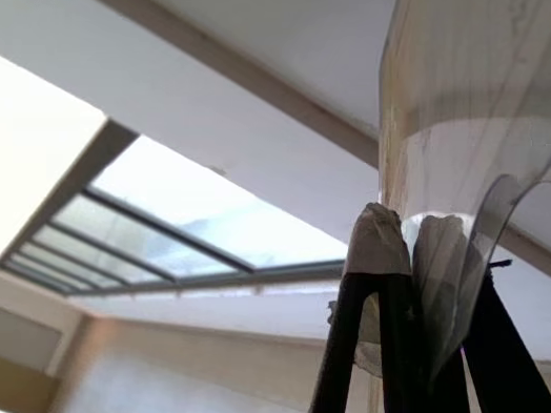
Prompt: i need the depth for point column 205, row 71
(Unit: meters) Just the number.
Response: 0.928

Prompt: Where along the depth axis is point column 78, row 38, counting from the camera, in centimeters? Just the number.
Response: 98.8

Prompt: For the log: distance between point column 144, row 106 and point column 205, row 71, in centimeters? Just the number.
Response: 22.8

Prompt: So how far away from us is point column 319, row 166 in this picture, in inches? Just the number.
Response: 41.4

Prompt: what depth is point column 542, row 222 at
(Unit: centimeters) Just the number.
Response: 98.5

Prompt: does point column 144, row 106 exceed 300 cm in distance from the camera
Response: No.

